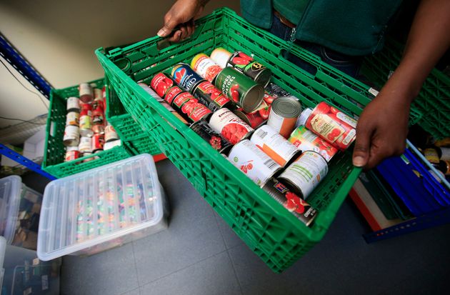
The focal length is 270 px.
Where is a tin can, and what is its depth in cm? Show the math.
Location: (332, 126)
Edges: (306, 110), (353, 140)
Span in pixels = sqrt((353 - 306)^2 + (140 - 110)^2) = 56 px
Physical span ≈ 11.9 cm
Distance = focal length * physical span / span in pixels = 270 * 11.9 / 56 = 57.4 cm
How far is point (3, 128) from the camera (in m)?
1.043
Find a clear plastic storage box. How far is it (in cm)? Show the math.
Location: (101, 208)
Edges: (38, 235), (158, 185)
Span in pixels = sqrt((158 - 38)^2 + (235 - 185)^2) = 130 px
Physical span ≈ 38.8 cm
Distance = focal length * physical span / span in pixels = 270 * 38.8 / 130 = 80.6 cm
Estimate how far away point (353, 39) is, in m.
0.568
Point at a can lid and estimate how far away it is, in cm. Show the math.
Location: (286, 107)
Edges: (272, 104), (301, 109)
Span in pixels = sqrt((301 - 272)^2 + (109 - 104)^2) = 29 px
Physical span ≈ 6.6 cm
Distance = focal length * physical span / span in pixels = 270 * 6.6 / 29 = 61.4 cm
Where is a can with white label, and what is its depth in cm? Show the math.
Location: (253, 162)
Edges: (233, 147), (272, 176)
Span in pixels = sqrt((272 - 233)^2 + (176 - 147)^2) = 49 px
Physical span ≈ 9.3 cm
Distance = focal length * physical span / span in pixels = 270 * 9.3 / 49 = 51.2 cm
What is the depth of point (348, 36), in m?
0.565
